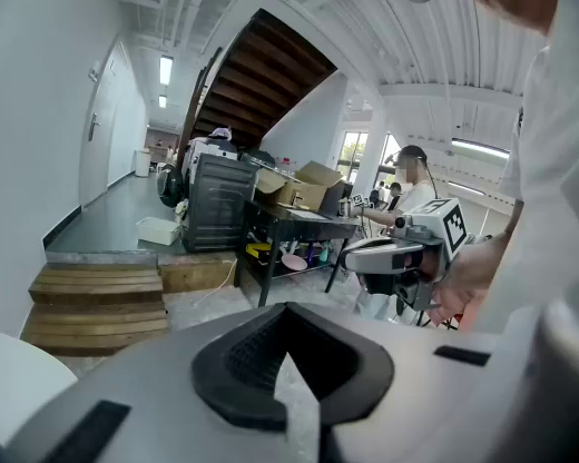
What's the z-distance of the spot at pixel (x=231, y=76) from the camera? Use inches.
It's 62.8 inches away.
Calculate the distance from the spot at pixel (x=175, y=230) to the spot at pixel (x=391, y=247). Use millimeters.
They're about 1654 millimeters apart.
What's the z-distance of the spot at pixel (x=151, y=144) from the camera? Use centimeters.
Close to 385.5 centimeters.
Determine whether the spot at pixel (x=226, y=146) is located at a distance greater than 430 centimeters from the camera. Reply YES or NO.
NO
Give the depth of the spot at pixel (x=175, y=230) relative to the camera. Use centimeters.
The depth is 136.5 centimeters.
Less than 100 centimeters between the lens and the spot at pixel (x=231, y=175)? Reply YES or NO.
NO
